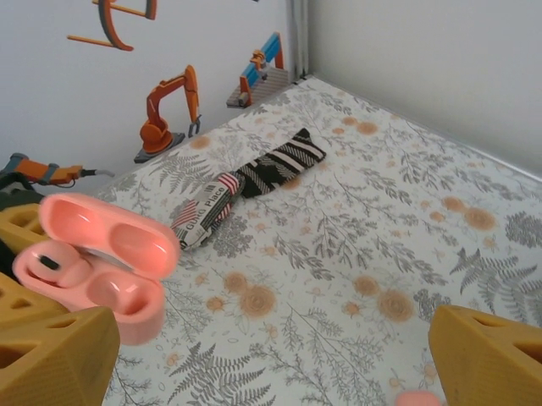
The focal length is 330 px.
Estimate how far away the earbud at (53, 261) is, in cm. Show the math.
Actual span ~ 2.3 cm
Opposite edges: (31, 252), (89, 275)
Span in the image = sqrt((89 - 31)**2 + (275 - 252)**2) = 62 px
Distance from the camera = focal length * actual span / span in the image = 330 * 2.3 / 62 = 12.2 cm
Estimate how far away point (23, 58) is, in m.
0.499
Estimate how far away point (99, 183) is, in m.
0.689
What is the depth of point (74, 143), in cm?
61.3
